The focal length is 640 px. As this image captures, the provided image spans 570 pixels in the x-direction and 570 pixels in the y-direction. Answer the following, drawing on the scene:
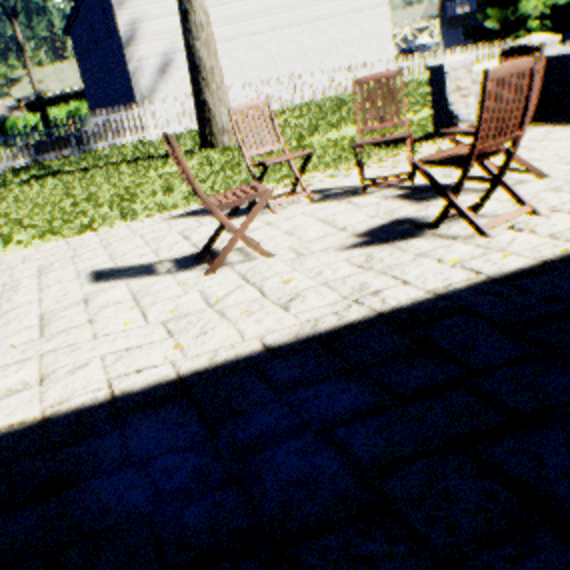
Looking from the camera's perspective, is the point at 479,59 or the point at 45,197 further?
the point at 479,59

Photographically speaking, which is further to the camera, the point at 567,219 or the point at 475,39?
the point at 475,39

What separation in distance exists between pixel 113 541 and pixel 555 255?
323 centimetres

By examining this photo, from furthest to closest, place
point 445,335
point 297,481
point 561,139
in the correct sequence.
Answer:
1. point 561,139
2. point 445,335
3. point 297,481

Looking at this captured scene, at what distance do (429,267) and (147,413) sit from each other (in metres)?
2.23

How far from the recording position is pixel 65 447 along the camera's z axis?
2.91m

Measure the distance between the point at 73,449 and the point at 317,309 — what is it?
178cm

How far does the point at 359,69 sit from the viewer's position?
25.7 meters

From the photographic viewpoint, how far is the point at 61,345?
4244mm

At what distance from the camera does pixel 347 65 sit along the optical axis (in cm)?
2547

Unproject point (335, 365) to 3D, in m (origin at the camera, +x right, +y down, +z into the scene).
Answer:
(0.24, 0.41, 3.27)

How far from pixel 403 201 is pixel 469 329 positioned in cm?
309

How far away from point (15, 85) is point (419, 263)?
53.3 metres

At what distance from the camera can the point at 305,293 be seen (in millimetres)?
4372

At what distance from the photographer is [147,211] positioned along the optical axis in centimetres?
892

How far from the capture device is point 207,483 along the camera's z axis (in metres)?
2.47

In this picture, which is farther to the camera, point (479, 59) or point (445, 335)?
point (479, 59)

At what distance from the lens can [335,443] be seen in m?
2.60

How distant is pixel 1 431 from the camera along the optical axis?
3171 millimetres

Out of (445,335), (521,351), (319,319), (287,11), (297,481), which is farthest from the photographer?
(287,11)

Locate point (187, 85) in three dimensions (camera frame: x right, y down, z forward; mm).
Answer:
(-3629, -7163, 23393)

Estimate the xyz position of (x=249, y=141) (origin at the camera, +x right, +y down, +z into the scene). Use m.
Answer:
(-0.42, -1.55, 7.12)

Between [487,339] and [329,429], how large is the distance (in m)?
1.03
